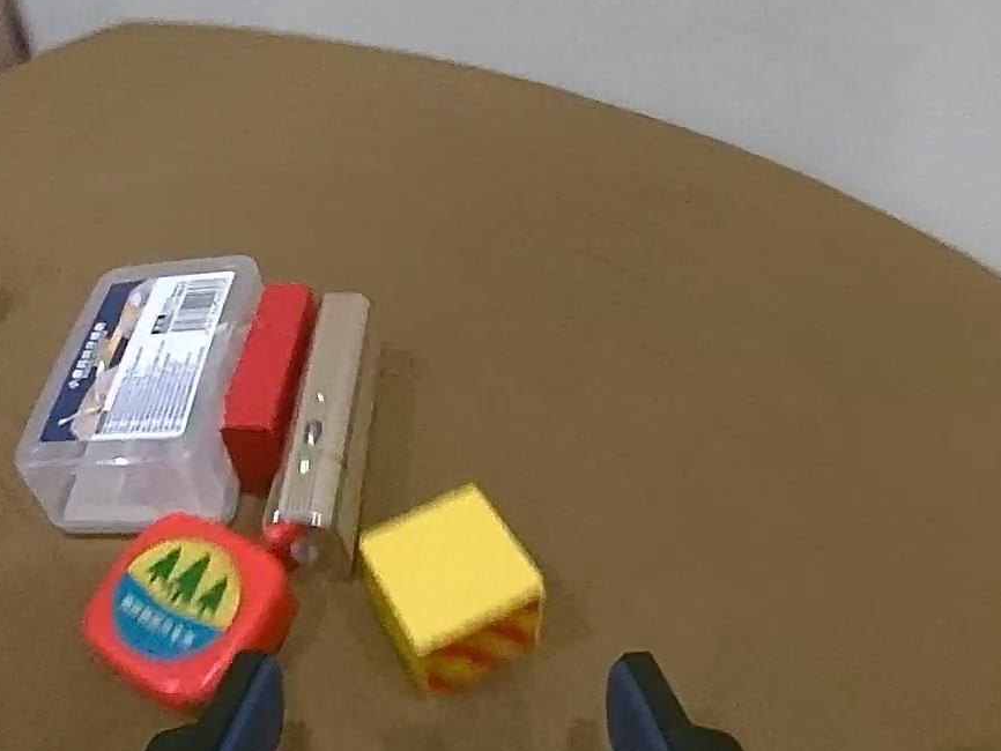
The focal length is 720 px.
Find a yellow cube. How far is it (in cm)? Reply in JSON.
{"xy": [447, 577], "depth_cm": 15.1}
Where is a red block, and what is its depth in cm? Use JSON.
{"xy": [269, 386], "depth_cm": 18.4}
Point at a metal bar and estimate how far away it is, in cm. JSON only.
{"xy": [323, 426], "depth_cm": 18.0}
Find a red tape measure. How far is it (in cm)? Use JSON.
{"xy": [182, 604], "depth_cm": 15.8}
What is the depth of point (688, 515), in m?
0.19
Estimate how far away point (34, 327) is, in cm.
25.8
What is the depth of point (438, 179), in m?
0.30
